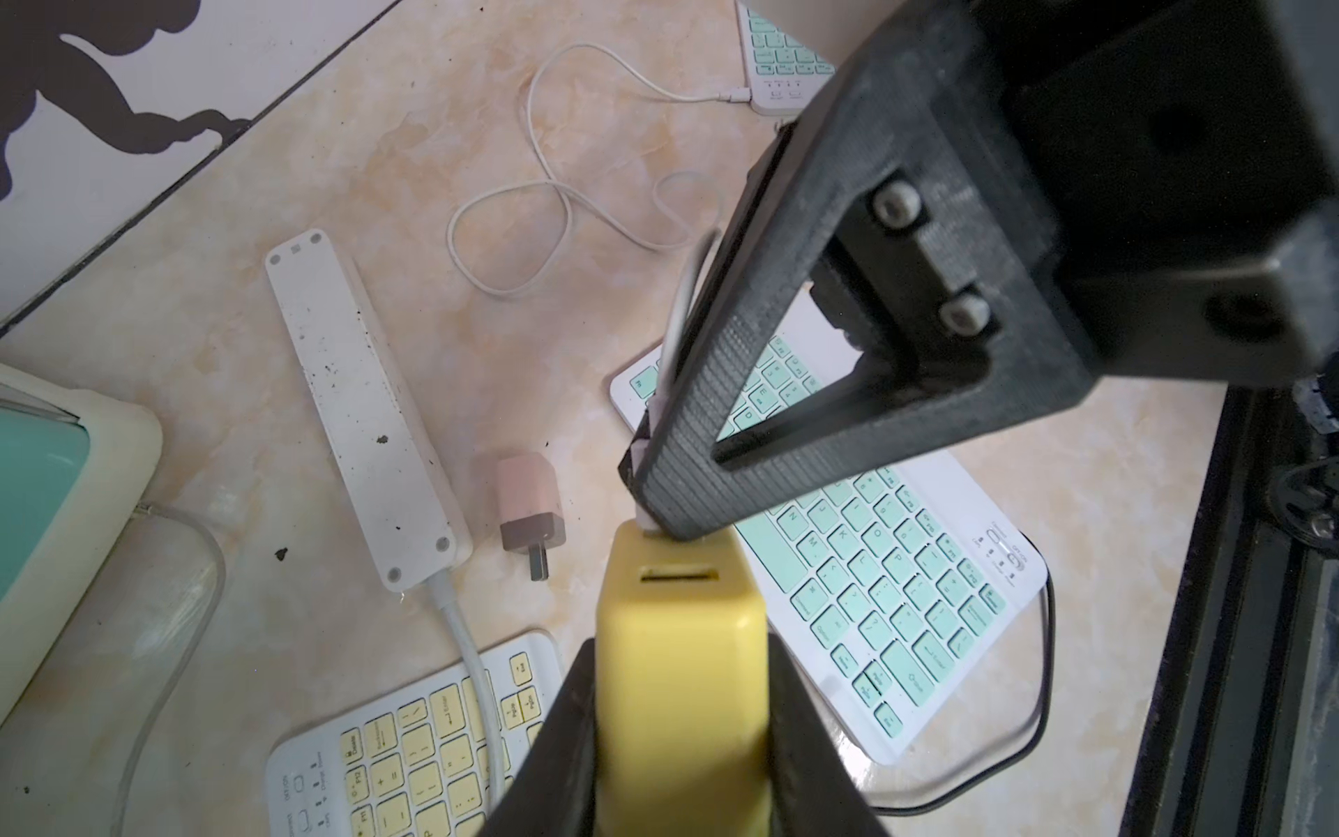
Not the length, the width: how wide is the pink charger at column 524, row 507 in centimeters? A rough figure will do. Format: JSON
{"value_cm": 3}

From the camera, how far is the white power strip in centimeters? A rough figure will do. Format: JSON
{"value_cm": 27}

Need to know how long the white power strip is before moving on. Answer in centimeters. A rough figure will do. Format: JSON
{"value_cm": 22}

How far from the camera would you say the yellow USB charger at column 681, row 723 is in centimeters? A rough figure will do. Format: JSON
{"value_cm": 6}

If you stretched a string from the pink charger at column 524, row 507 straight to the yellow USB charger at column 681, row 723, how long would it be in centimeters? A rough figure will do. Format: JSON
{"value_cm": 19}

